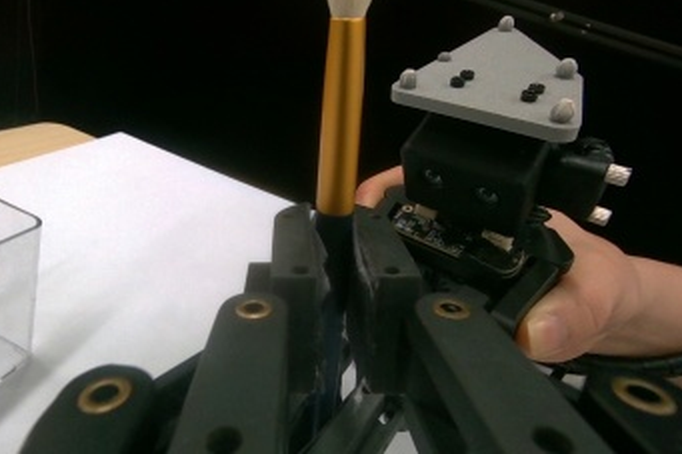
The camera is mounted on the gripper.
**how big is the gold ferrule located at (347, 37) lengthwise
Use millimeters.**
39 mm

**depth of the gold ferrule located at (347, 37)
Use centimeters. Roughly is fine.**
8 cm

